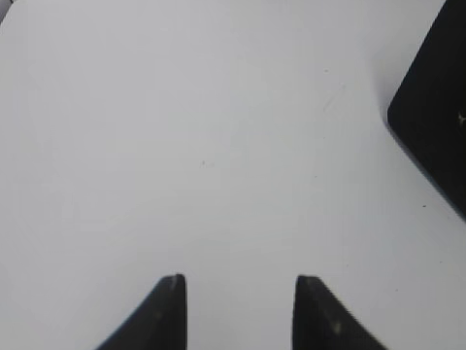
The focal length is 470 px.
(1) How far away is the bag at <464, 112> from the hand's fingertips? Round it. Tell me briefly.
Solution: Something like 31 centimeters.
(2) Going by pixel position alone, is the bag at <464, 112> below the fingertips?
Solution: No.
